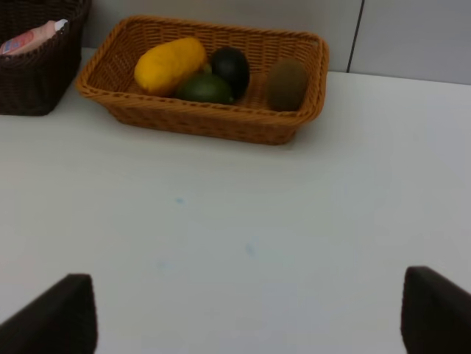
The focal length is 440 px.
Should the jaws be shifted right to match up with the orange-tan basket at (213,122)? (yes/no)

no

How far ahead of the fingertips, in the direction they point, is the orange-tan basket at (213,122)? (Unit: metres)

0.417 metres

